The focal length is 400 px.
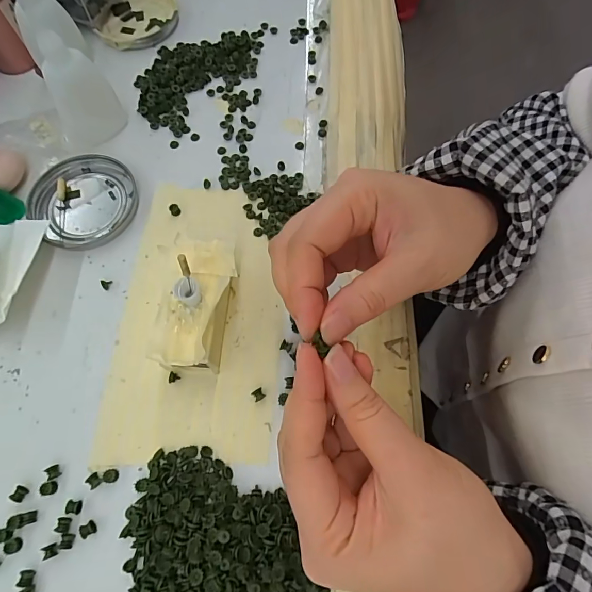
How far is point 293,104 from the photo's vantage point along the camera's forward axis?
1.113 feet

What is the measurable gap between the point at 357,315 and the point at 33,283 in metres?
0.235

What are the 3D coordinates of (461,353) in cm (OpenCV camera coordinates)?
(13.2, 4.5, 32.2)

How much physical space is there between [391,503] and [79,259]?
10.19 inches

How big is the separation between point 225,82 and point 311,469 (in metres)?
0.324

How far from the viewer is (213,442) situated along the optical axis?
9.79 inches

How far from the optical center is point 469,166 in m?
0.205

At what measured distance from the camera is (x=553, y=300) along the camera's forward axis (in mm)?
213

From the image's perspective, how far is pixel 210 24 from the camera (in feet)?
1.326

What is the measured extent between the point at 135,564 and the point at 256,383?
0.115 meters

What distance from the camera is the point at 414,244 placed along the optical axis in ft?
0.616

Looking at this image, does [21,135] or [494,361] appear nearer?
[494,361]

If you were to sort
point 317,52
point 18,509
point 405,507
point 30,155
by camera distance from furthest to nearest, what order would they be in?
point 317,52
point 30,155
point 18,509
point 405,507

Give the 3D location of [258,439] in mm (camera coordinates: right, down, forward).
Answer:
(-23, 87, 249)

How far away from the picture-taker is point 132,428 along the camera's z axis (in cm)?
25.2

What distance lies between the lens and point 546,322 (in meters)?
0.215

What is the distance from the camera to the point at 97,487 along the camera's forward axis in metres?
0.240

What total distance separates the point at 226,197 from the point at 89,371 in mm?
155

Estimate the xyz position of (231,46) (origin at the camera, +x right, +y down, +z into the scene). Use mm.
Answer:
(-58, -225, 354)

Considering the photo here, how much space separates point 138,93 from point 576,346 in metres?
0.370

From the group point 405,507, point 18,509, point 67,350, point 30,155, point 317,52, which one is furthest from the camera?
point 317,52

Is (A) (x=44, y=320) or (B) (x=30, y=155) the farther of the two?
(B) (x=30, y=155)
